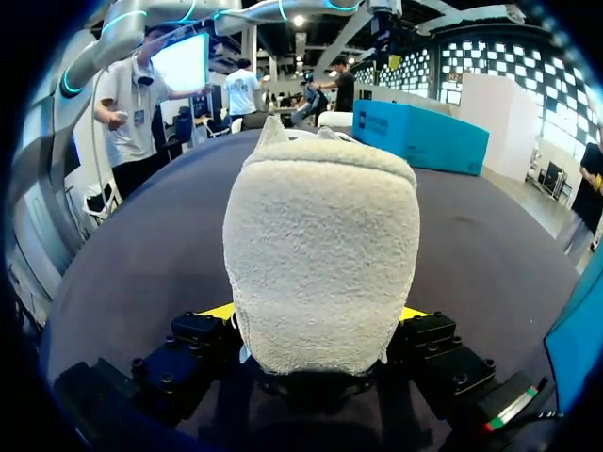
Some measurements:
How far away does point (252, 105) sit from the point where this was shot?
236.3 centimeters
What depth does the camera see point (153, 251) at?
17.5 centimeters
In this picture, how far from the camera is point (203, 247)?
18.5 centimeters
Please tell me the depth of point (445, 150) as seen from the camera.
36.2 centimeters
